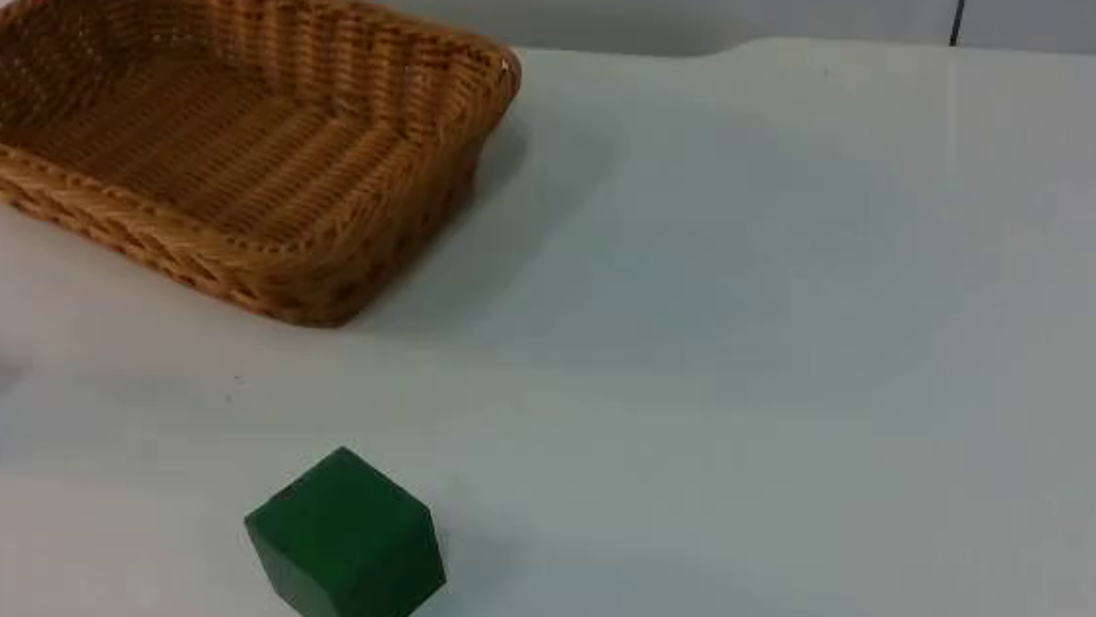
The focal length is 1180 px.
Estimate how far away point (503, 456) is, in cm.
51.8
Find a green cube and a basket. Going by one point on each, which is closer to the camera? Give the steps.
Green cube: pixel (344, 548), depth ≈ 43.0 cm
Basket: pixel (225, 136), depth ≈ 66.0 cm
Compare the depths: 43.0 < 66.0
Closer: green cube
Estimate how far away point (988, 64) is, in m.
0.699
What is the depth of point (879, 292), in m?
0.578
